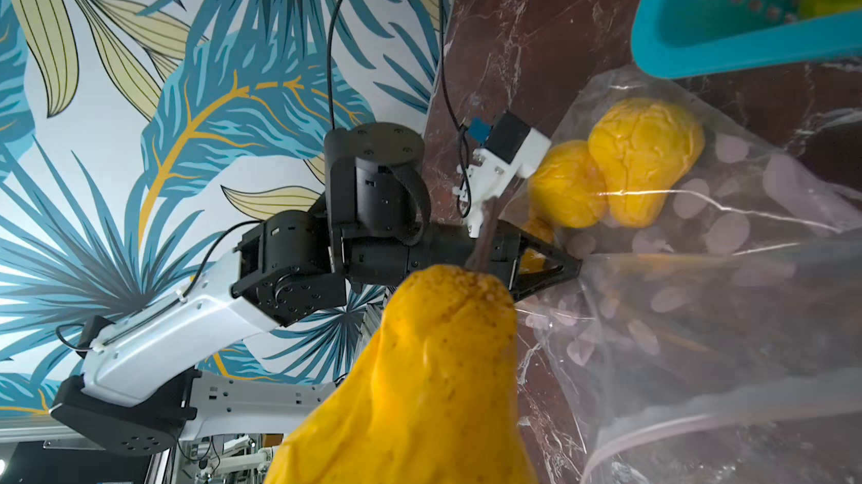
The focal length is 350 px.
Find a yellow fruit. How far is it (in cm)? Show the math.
Location: (647, 137)
Edges: (595, 125), (675, 182)
Span in the image = sqrt((675 - 595)**2 + (182 - 125)**2) = 98 px
Physical span ~ 6.9 cm
Depth = focal length * physical span / span in the image = 350 * 6.9 / 98 = 24.6 cm
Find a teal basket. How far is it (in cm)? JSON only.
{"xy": [699, 32], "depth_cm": 18.9}
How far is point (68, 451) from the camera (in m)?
0.764
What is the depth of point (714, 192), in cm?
24.3
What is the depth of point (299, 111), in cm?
63.4
